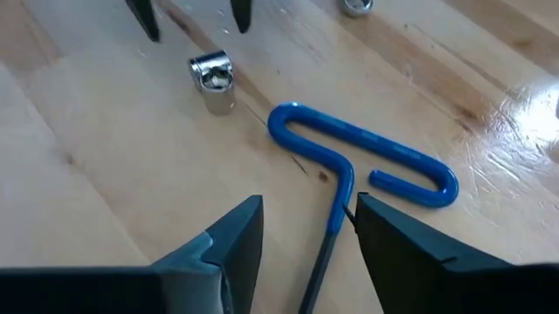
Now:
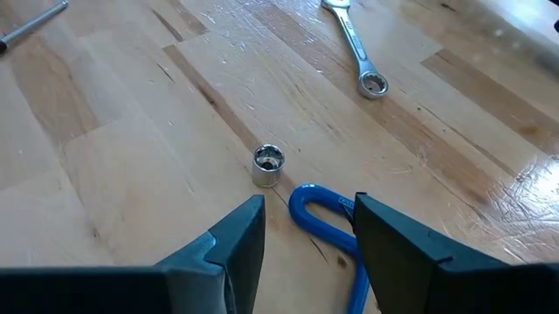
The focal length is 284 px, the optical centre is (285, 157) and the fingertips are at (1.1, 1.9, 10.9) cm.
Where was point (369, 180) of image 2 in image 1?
[351, 98]
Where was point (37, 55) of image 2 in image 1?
out of view
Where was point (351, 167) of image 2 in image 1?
[332, 85]
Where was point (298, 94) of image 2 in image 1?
[275, 14]
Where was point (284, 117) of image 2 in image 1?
[261, 39]
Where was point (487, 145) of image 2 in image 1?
[478, 60]
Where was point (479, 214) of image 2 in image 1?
[464, 127]
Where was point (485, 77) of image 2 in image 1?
out of view
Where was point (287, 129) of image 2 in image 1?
[265, 51]
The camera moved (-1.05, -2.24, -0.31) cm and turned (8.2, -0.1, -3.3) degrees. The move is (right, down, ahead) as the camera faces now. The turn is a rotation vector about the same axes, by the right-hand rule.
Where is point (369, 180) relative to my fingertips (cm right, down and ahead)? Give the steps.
In image 1: (351, 98)
Lens distortion: small
With the camera's turn undone = (351, 98) rotated by (-8.2, 0.1, 3.3) degrees = (352, 143)
Shift in y = 143 - 180 = -37 px
Pixels from centre = 143 - 157 = -14 px
Depth = (focal length * move down - pixels from centre * move ahead) / shift = (284 * (-2.24) - (-14) * (-0.31)) / (-37) = (-636.16 - 4.34) / (-37) = -640.5 / (-37) = 17.3 cm
Right of the camera = (x - centre x) * depth / focal length = (369 - 285) * 17.3 / 284 = 5.1 cm
Down from the camera = (y - centre y) * depth / focal length = (180 - 157) * 17.3 / 284 = 1.4 cm
From the fingertips = (right, down, depth) - fingertips = (5.1, 1.4, 17.3) - (1.1, 1.9, 10.9) = (4.0, -0.5, 6.4) cm
If I closed now, would that point be between the fingertips? no
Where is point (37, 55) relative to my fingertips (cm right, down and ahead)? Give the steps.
In image 1: out of view, so can't triangulate
Estimated depth: about 19.3 cm
Right of the camera: about -17.1 cm
Down from the camera: about -7.1 cm
From the fingertips = (right, down, depth) - fingertips = (-17.1, -7.1, 19.3) - (1.1, 1.9, 10.9) = (-18.2, -9.0, 8.4) cm
If I closed now, would that point be between the fingertips? no
